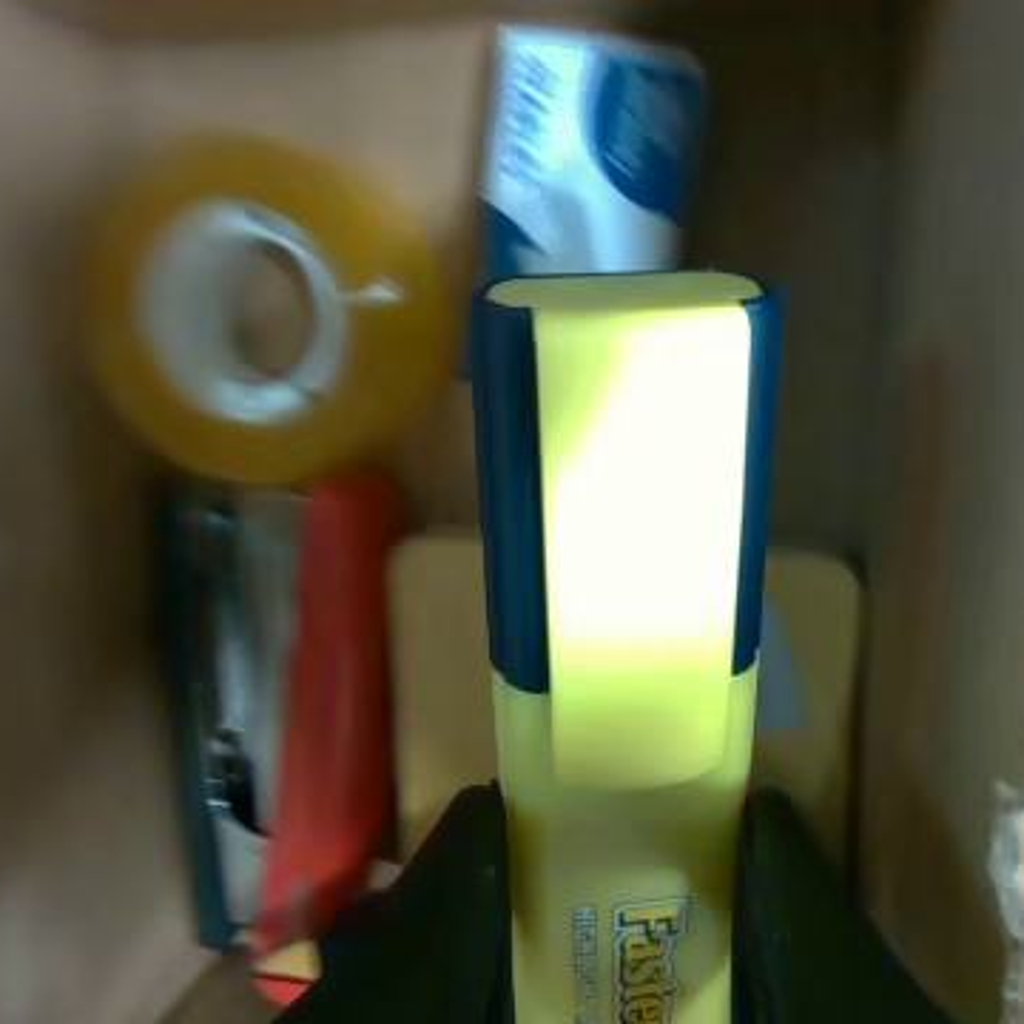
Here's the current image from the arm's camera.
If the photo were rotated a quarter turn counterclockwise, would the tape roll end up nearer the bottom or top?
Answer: bottom
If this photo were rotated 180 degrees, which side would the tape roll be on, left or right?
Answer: right
